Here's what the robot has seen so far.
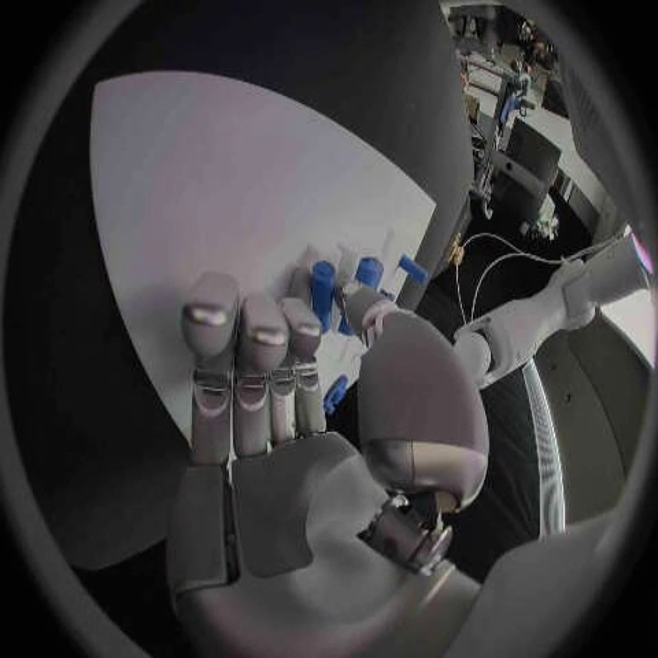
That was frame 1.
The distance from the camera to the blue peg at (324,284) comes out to 12 cm.
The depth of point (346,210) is 12 cm.
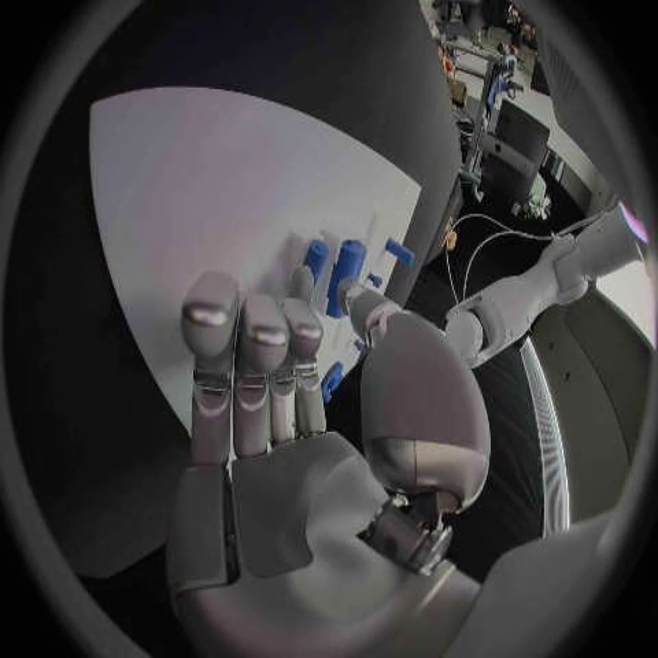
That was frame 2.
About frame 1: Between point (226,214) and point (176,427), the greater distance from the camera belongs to point (176,427).
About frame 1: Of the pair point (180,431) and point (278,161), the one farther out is point (180,431).
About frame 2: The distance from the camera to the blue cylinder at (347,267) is 15 cm.
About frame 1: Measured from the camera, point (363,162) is 11 cm away.
